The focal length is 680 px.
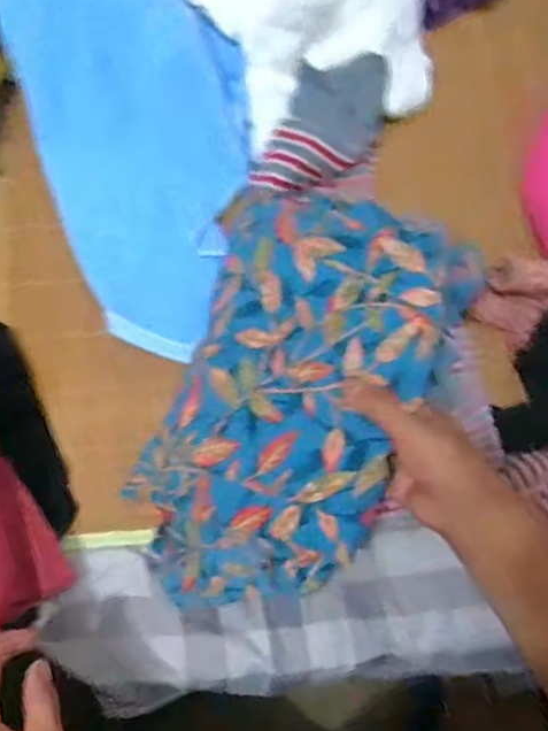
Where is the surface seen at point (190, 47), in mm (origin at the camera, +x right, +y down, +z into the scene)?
(-82, -292, 676)

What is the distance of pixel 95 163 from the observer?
2.189 ft

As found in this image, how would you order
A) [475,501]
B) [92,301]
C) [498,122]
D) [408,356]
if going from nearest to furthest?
[475,501]
[408,356]
[92,301]
[498,122]

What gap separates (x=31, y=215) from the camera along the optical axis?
2.140 feet

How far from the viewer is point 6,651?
372 millimetres

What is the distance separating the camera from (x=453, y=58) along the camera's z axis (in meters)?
0.838

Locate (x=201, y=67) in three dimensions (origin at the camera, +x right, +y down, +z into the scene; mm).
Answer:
(-72, -275, 678)

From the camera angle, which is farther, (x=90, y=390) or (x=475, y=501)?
(x=90, y=390)

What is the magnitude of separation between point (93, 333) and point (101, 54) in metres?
0.258

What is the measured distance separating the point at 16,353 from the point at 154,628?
271mm

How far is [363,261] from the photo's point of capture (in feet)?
1.747

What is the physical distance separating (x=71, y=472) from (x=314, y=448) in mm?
226

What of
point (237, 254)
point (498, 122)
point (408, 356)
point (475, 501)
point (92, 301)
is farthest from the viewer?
point (498, 122)

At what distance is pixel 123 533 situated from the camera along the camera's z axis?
1.841 feet

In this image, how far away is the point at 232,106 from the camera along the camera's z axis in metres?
0.685

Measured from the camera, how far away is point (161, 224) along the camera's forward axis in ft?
2.189

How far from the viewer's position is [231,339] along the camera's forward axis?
54.4cm

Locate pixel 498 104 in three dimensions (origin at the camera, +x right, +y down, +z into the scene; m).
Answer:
(0.241, -0.280, 0.820)

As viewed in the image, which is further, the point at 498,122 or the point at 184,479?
the point at 498,122

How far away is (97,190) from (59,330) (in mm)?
142

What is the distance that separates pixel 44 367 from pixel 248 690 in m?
0.335

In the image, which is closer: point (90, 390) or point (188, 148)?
point (90, 390)

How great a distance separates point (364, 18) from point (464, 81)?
0.185m
